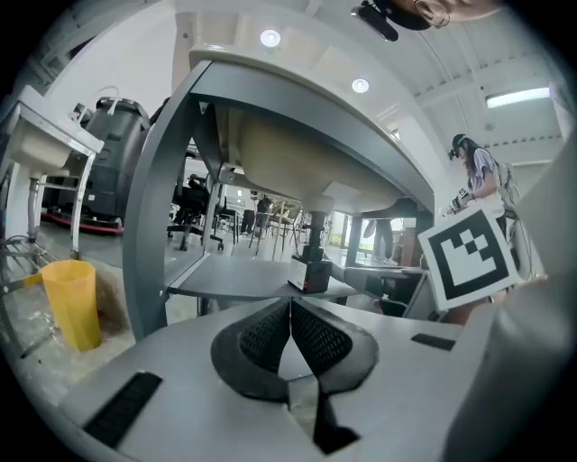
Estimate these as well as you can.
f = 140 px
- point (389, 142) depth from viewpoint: 202 mm
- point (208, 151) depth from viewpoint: 249 mm
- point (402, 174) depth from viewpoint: 228 mm
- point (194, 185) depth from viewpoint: 866 mm
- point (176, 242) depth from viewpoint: 968 mm
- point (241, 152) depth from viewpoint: 287 mm
